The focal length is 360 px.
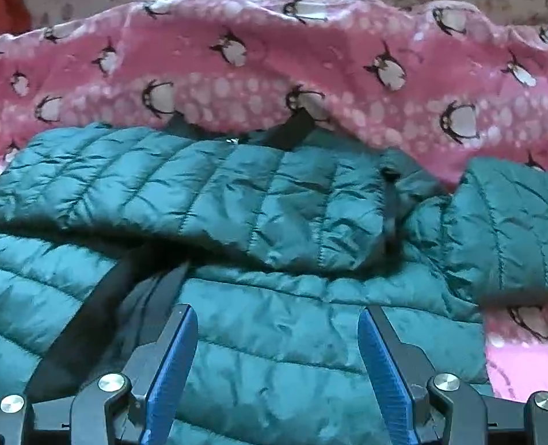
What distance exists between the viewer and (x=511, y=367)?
0.553 feet

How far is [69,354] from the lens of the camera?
0.14m

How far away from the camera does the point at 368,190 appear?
0.777 feet

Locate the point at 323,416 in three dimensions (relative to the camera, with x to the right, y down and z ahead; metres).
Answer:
(0.021, 0.083, 0.135)

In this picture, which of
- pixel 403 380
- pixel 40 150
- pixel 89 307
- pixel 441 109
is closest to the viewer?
pixel 403 380

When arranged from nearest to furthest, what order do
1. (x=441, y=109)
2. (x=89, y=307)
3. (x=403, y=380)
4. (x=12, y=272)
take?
(x=403, y=380) < (x=89, y=307) < (x=12, y=272) < (x=441, y=109)

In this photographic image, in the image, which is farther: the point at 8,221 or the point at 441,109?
the point at 441,109

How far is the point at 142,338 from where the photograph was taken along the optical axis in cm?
16.0

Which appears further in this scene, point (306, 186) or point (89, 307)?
point (306, 186)

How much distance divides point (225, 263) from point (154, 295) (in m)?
0.05

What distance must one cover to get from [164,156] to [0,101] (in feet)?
1.15

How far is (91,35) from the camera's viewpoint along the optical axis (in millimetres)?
350

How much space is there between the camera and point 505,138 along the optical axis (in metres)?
0.30

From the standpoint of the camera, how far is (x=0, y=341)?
146 millimetres

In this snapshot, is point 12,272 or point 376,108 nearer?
point 12,272

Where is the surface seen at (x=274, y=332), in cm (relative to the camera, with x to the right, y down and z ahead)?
(0.0, 5.3, 16.8)

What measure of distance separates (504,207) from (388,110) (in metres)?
0.17

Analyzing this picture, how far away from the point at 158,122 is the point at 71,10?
0.772 feet

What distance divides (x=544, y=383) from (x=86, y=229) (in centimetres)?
31.0

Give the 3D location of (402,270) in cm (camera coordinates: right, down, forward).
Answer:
(7.8, 2.9, 20.5)

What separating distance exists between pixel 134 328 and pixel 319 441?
0.10m

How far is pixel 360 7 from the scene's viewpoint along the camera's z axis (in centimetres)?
29.7

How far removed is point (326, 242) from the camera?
213 mm
